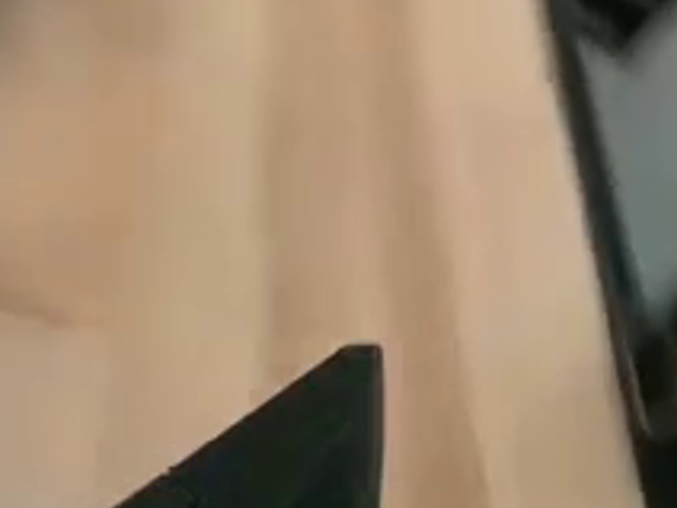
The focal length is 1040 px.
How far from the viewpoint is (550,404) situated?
1.198ft

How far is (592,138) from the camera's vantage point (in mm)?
454

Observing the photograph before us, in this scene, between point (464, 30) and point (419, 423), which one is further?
point (464, 30)

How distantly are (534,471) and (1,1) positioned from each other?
24.3 cm

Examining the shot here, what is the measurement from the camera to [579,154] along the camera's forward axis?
0.445 metres

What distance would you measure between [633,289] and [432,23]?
146 millimetres

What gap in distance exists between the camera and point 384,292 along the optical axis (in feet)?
1.195

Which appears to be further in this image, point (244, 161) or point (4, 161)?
point (244, 161)

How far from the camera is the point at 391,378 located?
1.134ft

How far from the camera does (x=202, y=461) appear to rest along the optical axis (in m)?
0.081

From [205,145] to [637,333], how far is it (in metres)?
0.171

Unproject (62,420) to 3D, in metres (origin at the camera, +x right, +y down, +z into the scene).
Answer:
(-0.075, 0.045, 0.297)

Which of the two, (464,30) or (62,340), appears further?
(464,30)

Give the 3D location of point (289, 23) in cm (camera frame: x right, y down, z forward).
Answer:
(-1.9, -9.3, 41.8)

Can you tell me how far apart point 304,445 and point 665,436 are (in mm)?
303

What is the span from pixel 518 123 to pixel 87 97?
18.1 centimetres

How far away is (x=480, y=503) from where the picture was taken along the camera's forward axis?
0.332 meters

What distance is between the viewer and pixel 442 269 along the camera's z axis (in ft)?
1.246

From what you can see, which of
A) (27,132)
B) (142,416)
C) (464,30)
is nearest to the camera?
(142,416)

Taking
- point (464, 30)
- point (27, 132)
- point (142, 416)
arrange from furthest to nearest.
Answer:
1. point (464, 30)
2. point (27, 132)
3. point (142, 416)

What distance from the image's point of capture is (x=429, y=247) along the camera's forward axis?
38.3 cm

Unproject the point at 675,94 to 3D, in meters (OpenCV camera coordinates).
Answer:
(0.615, -0.291, 1.818)

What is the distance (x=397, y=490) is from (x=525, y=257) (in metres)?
0.117
